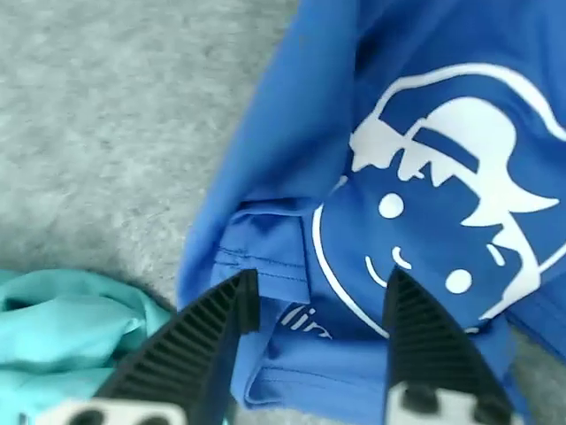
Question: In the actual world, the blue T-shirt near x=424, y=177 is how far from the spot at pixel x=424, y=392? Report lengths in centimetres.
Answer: 12.1

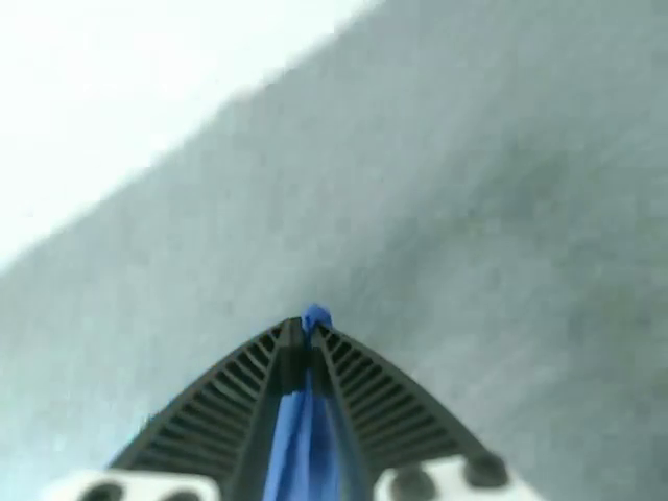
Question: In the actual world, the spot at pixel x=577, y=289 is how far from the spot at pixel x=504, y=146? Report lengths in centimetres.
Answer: 11.6

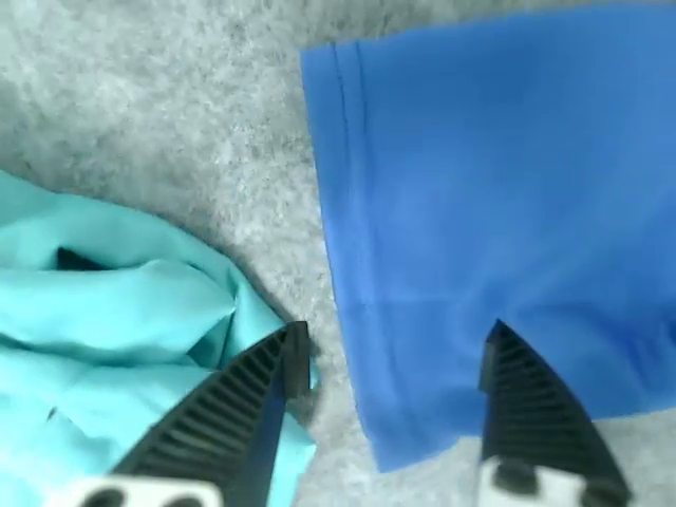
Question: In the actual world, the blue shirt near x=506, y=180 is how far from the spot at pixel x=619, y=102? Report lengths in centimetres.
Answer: 4.3

